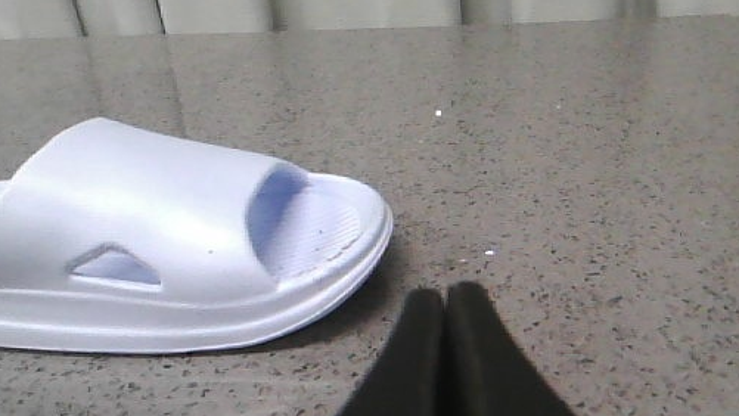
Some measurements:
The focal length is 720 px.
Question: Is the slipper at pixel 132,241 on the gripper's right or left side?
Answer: Left.

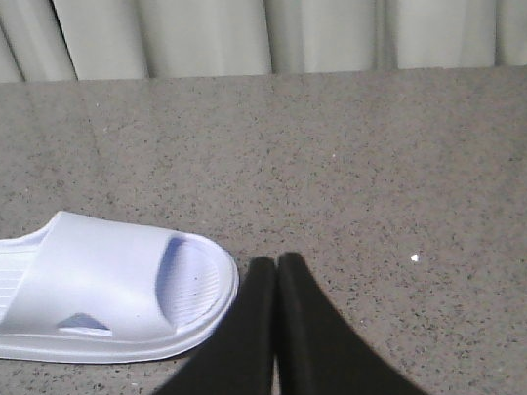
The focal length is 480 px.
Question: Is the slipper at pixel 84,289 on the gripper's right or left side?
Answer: Left.

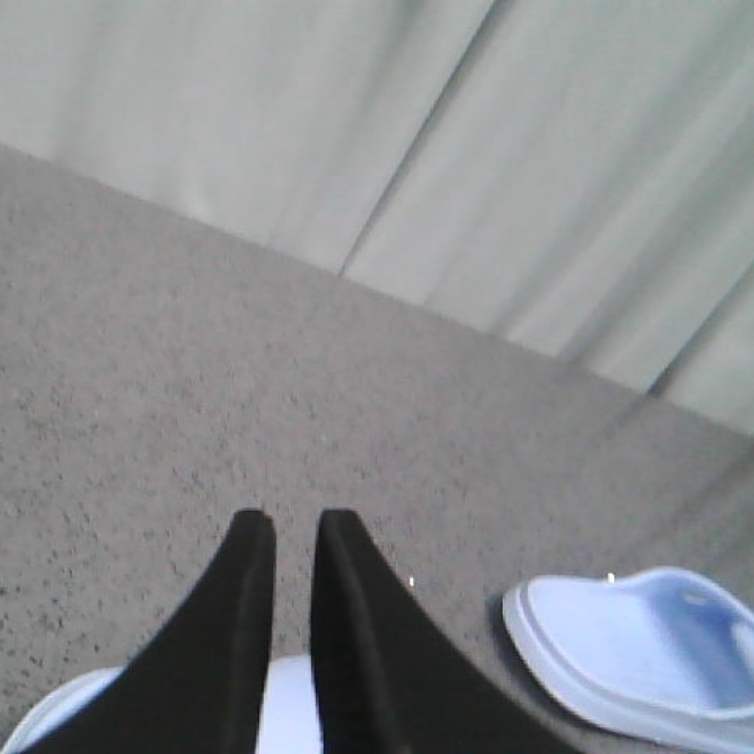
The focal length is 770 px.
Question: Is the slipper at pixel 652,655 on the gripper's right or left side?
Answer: Right.

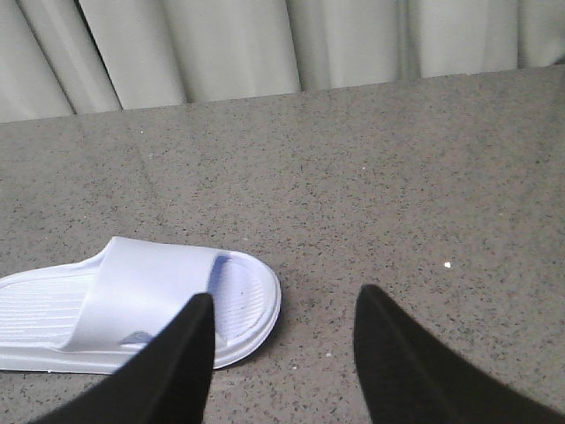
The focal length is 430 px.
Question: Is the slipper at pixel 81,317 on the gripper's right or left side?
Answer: Left.

